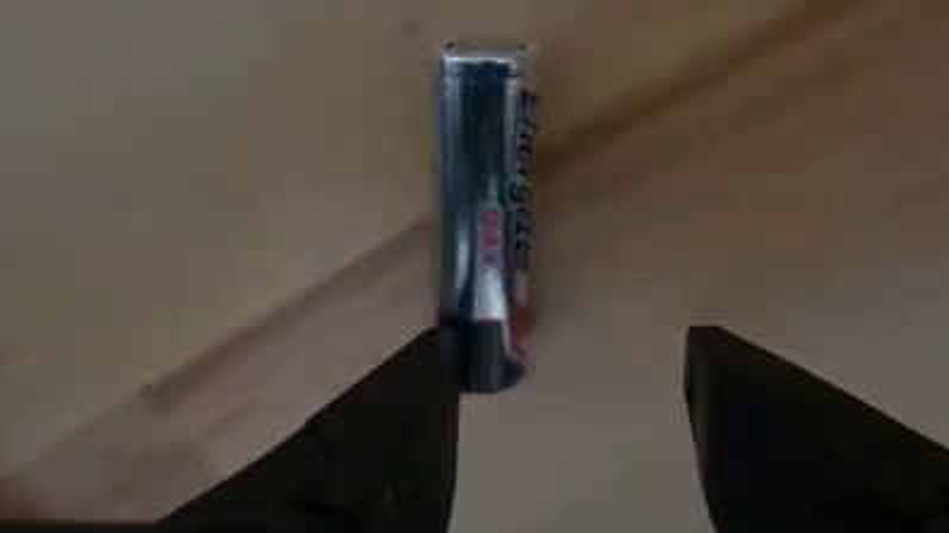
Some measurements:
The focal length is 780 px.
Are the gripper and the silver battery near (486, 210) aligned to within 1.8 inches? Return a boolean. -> True
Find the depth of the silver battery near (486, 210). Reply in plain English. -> Somewhere near 4.0 inches.
